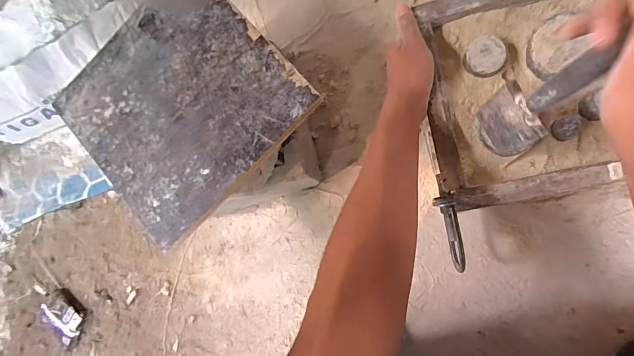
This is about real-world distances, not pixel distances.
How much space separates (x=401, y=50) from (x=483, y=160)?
15.6cm

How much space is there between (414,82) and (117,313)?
23.68 inches

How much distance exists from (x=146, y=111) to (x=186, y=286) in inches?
11.62

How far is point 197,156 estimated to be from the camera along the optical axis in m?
0.44

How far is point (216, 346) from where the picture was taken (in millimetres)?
600

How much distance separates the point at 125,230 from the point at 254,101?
0.38 m

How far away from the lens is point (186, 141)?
44.9 cm

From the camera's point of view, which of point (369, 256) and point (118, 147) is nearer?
point (369, 256)

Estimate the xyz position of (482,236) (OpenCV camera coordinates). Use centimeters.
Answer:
(23.5, 8.3, 51.2)

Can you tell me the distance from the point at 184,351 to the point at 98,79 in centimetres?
41.2

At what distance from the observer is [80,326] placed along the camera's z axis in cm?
66.2

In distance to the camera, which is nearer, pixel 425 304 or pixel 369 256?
pixel 369 256

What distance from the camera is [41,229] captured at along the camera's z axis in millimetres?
695

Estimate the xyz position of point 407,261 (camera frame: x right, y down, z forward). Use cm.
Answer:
(7.8, 7.1, 31.0)

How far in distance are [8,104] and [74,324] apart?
0.36m

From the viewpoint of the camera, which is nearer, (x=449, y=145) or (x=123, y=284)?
(x=449, y=145)

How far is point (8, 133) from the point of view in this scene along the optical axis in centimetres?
66.6

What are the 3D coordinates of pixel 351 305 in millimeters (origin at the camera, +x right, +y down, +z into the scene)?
(24, 85, 247)

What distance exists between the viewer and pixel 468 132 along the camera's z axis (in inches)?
16.83

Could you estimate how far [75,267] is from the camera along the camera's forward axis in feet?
2.23

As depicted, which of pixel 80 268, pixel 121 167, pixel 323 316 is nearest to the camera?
pixel 323 316

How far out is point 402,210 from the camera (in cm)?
32.0

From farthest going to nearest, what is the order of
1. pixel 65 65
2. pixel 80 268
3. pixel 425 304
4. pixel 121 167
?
pixel 80 268, pixel 65 65, pixel 425 304, pixel 121 167
